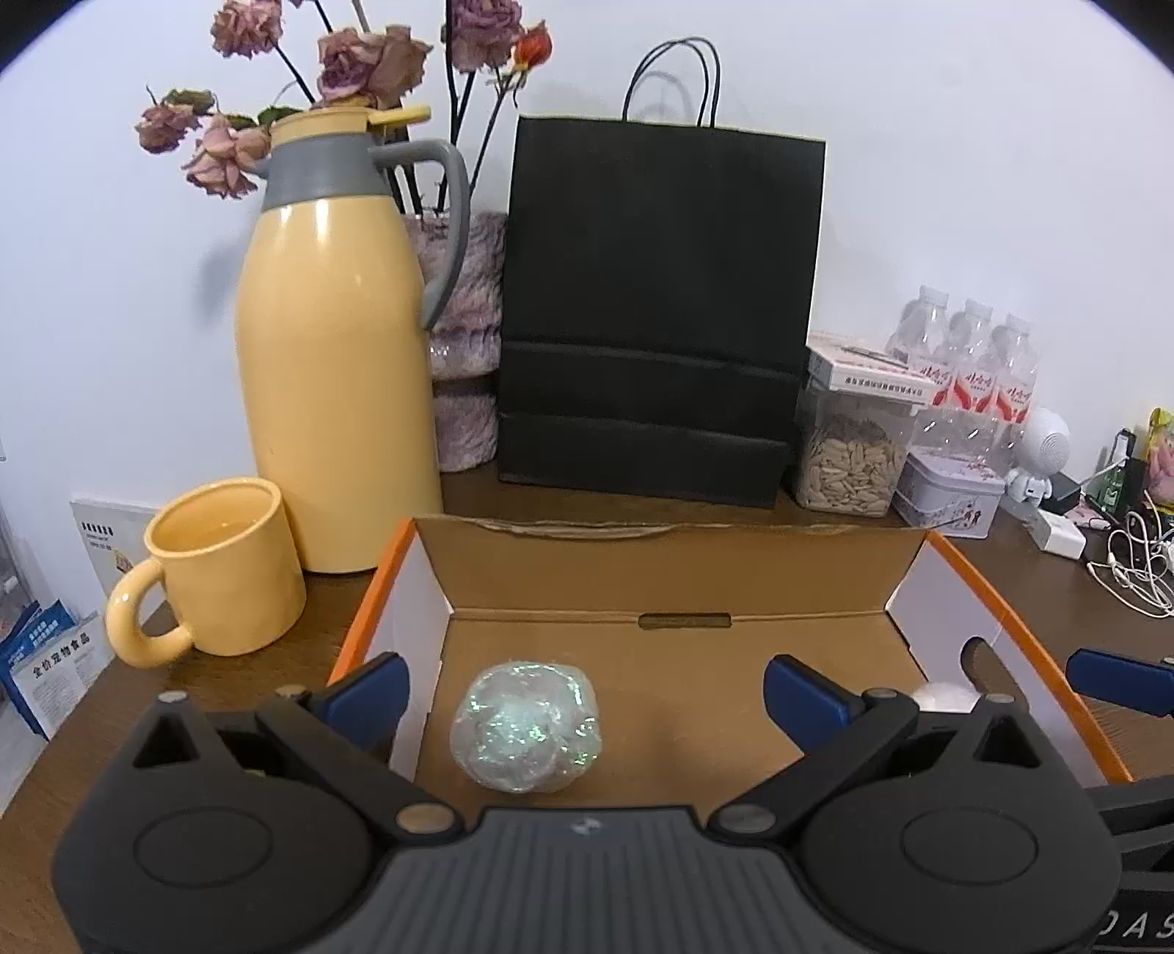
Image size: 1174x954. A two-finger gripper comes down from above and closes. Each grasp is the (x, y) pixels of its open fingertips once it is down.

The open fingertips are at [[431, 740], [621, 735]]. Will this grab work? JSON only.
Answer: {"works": true}

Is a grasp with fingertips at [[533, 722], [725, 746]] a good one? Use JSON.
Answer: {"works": false, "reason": "finger_hits_object"}

